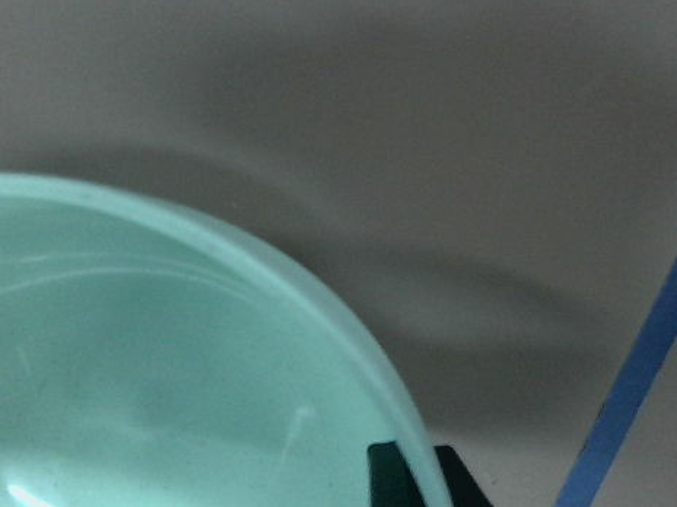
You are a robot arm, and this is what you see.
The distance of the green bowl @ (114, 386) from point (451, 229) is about 10.0 cm.
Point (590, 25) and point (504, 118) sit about 3.1 cm from each other.
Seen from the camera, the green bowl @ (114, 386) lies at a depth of 18.8 cm.
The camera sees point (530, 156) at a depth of 17.5 cm.
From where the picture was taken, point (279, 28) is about 17.1 cm away.
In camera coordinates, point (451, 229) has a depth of 18.1 cm.
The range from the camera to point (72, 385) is 18.8 cm.
